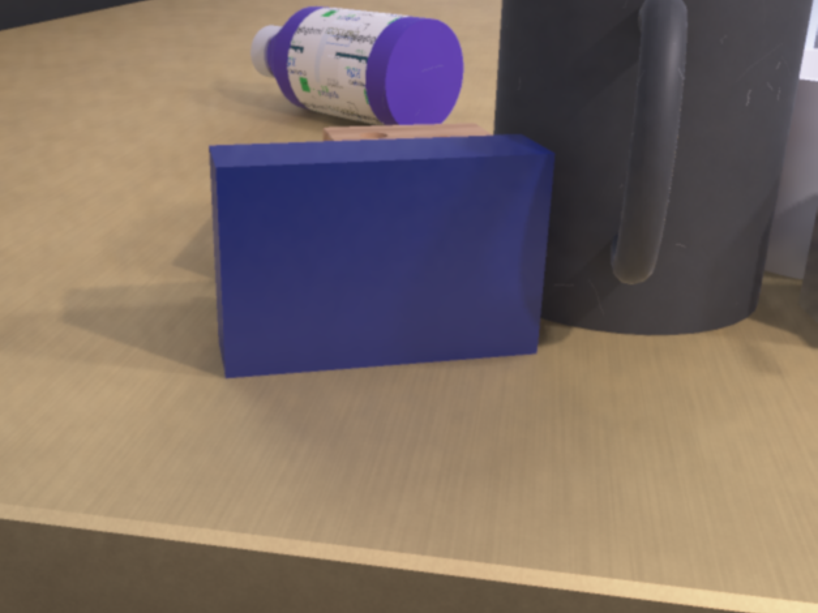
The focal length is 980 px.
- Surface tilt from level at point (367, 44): 56 deg
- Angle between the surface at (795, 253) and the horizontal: 86 deg
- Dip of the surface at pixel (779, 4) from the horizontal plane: 90 deg
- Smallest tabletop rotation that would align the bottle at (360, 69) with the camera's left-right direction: 45 deg
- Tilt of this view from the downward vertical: 68 deg
